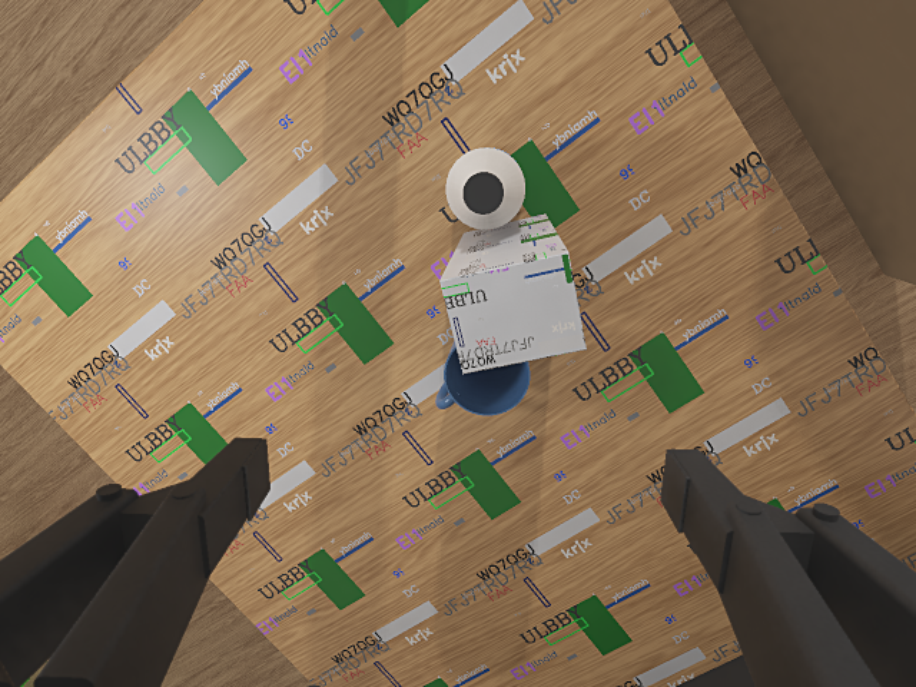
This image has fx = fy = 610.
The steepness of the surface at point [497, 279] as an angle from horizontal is 0 degrees.
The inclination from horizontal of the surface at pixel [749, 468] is 0 degrees.
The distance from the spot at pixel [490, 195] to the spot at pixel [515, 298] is 10 centimeters.
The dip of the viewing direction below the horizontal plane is 72 degrees.
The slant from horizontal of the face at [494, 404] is 88 degrees.
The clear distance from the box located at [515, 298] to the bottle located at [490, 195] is 1 centimeter.
